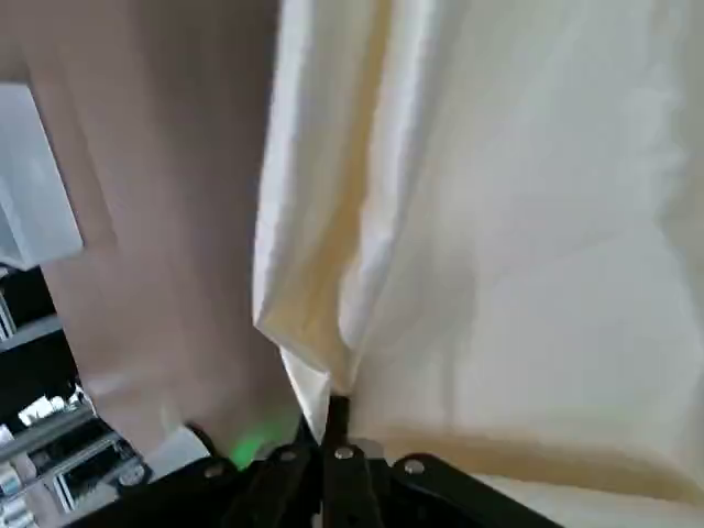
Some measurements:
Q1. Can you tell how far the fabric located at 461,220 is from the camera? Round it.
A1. approx. 9 in

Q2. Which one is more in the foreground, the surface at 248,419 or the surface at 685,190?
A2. the surface at 685,190

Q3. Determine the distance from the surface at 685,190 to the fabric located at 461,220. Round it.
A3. approx. 4 in

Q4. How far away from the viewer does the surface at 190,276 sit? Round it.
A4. approx. 22 in

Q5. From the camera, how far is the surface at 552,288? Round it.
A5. approx. 8 in

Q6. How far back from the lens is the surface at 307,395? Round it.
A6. approx. 6 in

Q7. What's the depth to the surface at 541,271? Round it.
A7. approx. 8 in

